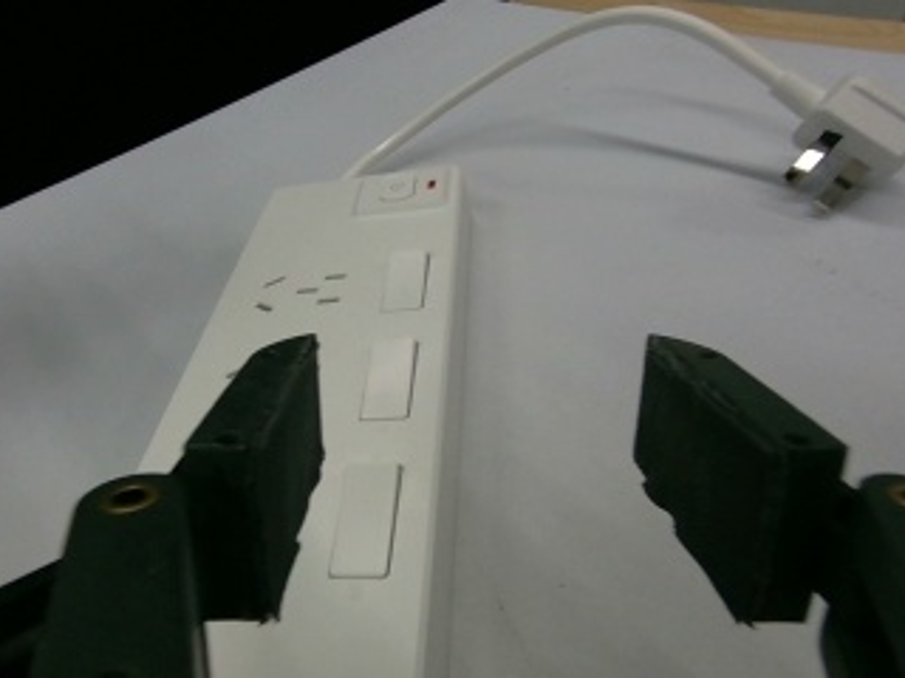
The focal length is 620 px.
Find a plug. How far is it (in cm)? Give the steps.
Location: (861, 134)
Edges: (814, 104), (886, 176)
Size in pixels = √((886 - 814)² + (176 - 104)²) = 102 px
True size ≈ 3.5 cm
Depth = focal length · true size / size in pixels = 620 · 3.5 / 102 = 21.3 cm
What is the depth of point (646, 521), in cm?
15.4
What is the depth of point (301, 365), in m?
0.091
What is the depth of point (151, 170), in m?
0.372
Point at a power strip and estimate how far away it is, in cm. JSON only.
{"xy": [349, 269], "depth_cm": 21.6}
